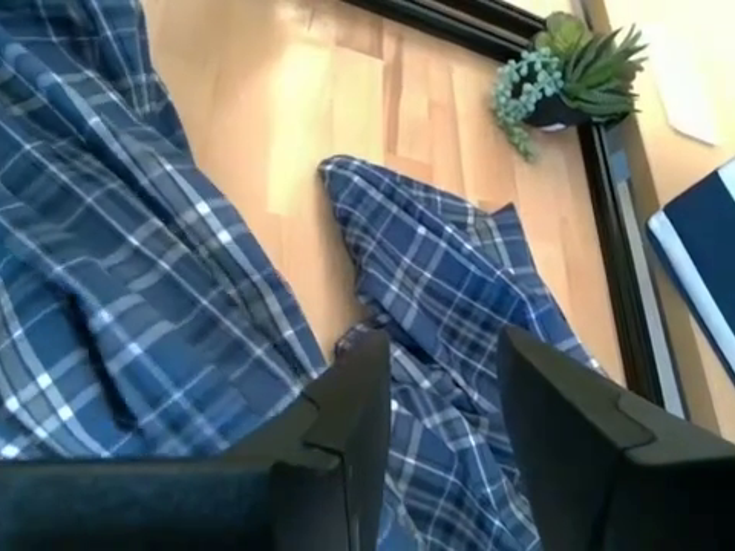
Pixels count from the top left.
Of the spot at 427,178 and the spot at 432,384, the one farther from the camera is the spot at 427,178.
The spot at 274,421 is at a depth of 0.067 m.
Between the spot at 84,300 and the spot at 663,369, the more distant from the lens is the spot at 663,369.
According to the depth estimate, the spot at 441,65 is 0.500 m from the camera.
